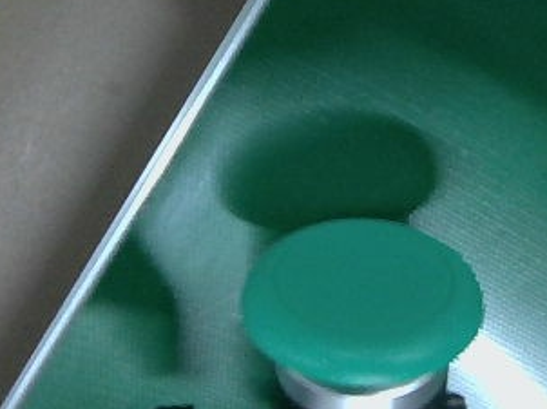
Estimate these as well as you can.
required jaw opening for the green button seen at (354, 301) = 0.038 meters.
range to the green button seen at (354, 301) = 0.132 meters.
